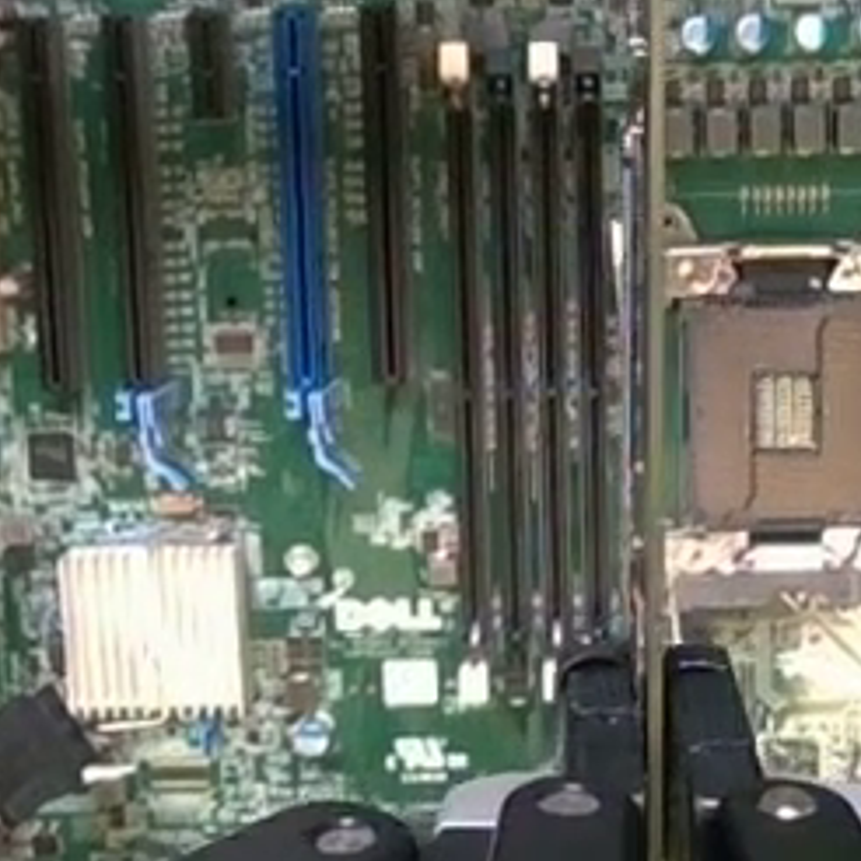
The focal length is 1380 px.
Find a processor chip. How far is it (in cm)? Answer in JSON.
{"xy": [785, 376], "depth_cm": 33.9}
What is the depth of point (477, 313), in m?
0.337
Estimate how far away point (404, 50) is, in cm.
33.1
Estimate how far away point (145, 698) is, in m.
0.346
